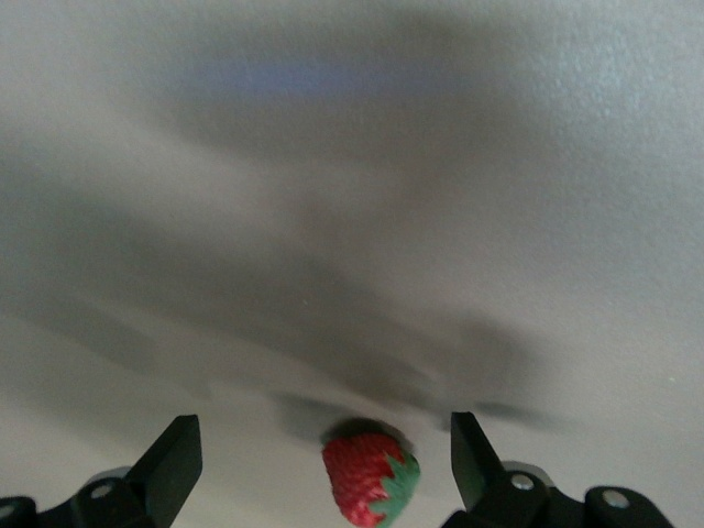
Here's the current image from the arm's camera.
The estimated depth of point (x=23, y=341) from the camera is 18 centimetres.
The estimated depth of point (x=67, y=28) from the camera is 12 centimetres.
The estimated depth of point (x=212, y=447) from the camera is 19 centimetres.
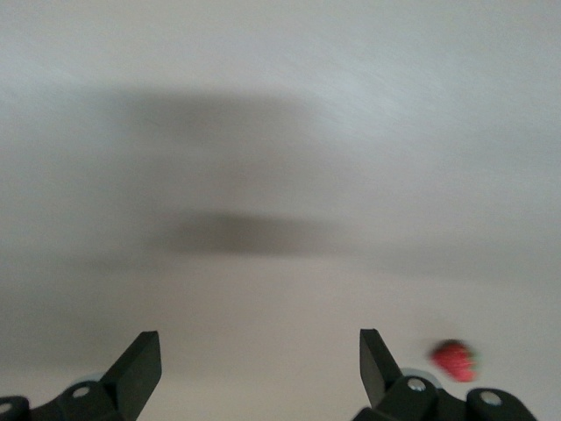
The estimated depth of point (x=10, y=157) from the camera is 27 centimetres.
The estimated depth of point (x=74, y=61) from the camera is 25 centimetres.
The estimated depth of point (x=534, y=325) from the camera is 31 centimetres.
